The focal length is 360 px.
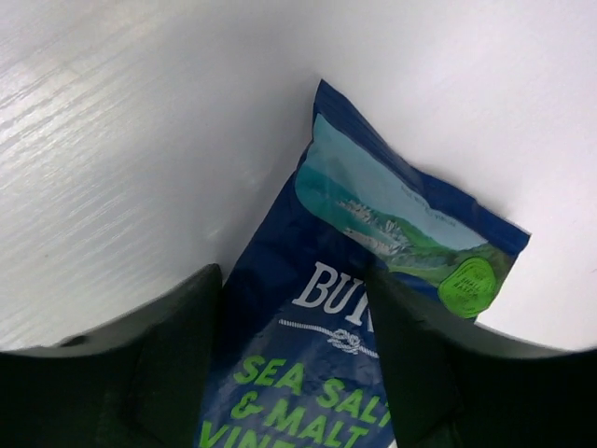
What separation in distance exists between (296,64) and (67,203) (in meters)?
0.097

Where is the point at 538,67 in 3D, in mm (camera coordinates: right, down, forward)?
(115, -77, 173)

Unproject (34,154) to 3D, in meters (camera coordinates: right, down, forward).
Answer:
(-0.088, -0.024, 0.119)

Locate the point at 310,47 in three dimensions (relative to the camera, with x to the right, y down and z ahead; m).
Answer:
(0.004, -0.068, 0.135)

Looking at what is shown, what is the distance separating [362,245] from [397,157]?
0.141 feet

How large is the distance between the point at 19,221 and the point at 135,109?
5.6 centimetres

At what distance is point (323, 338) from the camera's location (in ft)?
0.490

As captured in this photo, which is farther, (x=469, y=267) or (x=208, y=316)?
(x=469, y=267)

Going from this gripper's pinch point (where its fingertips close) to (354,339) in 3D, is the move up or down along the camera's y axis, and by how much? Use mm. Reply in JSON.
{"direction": "down", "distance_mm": 28}

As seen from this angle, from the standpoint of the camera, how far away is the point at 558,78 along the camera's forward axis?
180 mm

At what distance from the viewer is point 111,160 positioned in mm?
128

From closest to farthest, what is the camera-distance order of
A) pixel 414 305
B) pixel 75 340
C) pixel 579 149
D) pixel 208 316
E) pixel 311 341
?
pixel 75 340 → pixel 414 305 → pixel 208 316 → pixel 311 341 → pixel 579 149

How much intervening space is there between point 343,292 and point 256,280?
3.6cm

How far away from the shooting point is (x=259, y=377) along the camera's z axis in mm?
147

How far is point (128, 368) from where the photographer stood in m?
0.068

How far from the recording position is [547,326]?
0.257 metres

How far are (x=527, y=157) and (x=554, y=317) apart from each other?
0.134 meters

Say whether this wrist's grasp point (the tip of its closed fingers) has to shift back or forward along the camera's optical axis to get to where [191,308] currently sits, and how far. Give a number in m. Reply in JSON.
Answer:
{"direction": "back", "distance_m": 0.043}

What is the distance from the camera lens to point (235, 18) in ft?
0.407

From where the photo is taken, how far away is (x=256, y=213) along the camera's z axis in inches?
5.99

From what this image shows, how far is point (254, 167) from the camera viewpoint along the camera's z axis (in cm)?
14.5

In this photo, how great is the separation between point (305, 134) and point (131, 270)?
0.288 feet

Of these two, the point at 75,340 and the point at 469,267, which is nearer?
the point at 75,340

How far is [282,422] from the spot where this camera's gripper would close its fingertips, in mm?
67

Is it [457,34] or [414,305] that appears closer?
[414,305]

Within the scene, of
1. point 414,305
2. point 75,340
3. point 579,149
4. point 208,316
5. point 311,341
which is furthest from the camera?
point 579,149

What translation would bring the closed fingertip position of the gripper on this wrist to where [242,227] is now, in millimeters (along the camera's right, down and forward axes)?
(-22, -19, 3)
